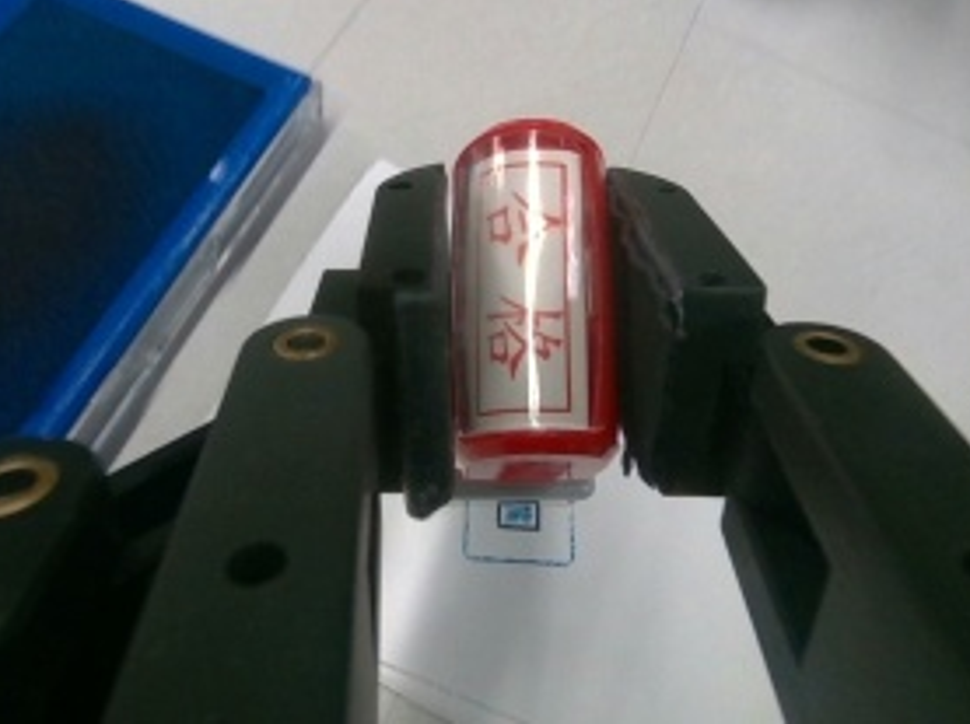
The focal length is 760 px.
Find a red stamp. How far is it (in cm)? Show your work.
Position in the image: (530, 306)
Edge pixels: (529, 120), (535, 484)
Span in pixels = √((535 − 529)² + (484 − 120)²) = 364 px
True span ≈ 5.2 cm
Distance = focal length × true span ÷ span in pixels = 760 × 5.2 ÷ 364 = 10.9 cm
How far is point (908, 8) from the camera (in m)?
0.262
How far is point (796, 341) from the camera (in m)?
0.080
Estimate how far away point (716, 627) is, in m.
0.160
